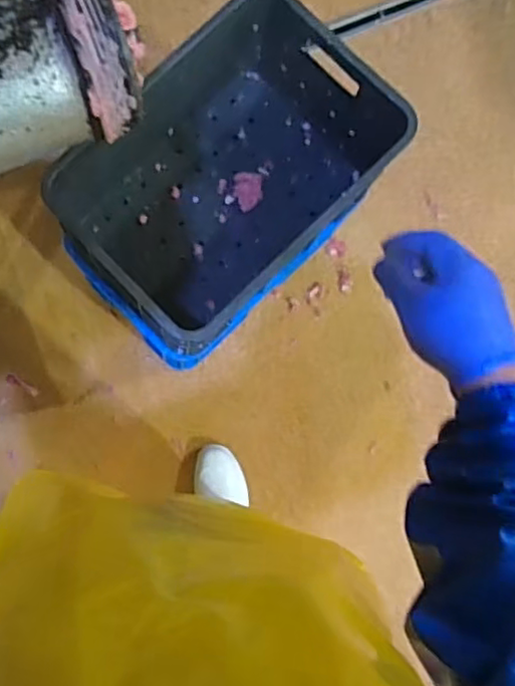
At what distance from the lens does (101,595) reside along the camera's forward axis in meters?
0.380

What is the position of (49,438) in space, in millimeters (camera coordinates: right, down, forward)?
(-468, 216, 1380)

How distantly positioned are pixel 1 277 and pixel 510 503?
1.247 meters

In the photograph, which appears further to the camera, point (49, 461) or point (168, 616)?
point (49, 461)

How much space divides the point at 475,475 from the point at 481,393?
6.1 cm

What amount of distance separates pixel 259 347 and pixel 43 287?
20.01 inches

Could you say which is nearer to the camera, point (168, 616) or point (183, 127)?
point (168, 616)

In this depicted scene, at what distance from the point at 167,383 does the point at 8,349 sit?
14.48 inches

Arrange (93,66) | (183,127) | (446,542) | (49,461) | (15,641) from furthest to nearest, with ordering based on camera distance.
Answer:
(49,461) → (183,127) → (93,66) → (446,542) → (15,641)

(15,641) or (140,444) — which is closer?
(15,641)

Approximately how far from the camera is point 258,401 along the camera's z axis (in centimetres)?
140.9

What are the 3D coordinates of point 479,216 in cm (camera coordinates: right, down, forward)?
(48.6, -28.2, 153.7)

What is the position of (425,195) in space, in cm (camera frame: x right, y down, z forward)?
(36.6, -33.0, 152.4)

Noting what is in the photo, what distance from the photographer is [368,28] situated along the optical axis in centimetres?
156.4

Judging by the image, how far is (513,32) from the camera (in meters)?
1.594

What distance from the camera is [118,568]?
0.422m

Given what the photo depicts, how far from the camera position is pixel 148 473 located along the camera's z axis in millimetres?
1376

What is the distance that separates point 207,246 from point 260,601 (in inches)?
35.83

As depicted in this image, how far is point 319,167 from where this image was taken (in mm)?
1250

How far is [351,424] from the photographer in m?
1.448

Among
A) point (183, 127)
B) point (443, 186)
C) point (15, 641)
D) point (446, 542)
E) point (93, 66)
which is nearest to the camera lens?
point (15, 641)

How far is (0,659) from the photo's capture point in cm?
33.1

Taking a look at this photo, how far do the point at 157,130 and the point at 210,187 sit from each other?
0.479 ft
